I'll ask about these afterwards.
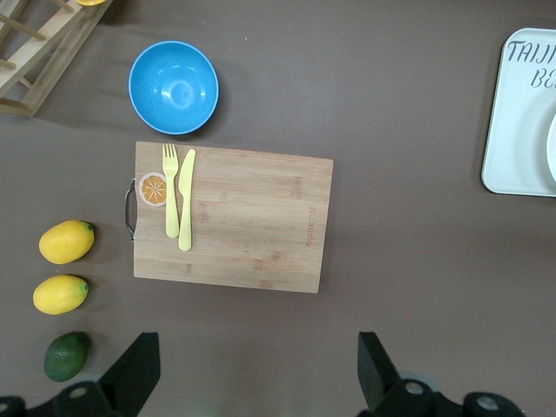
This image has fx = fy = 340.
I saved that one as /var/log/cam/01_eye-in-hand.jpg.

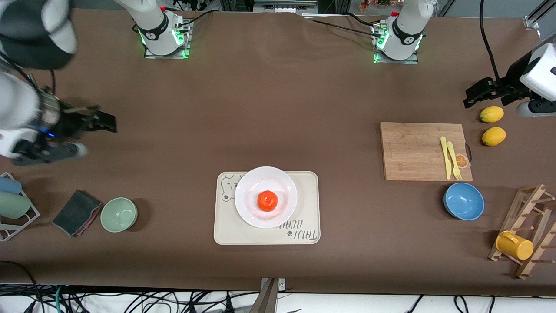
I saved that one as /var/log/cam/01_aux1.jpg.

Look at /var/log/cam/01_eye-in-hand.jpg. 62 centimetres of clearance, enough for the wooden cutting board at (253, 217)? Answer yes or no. Yes.
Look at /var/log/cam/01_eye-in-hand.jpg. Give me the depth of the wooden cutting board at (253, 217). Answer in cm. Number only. 57.7
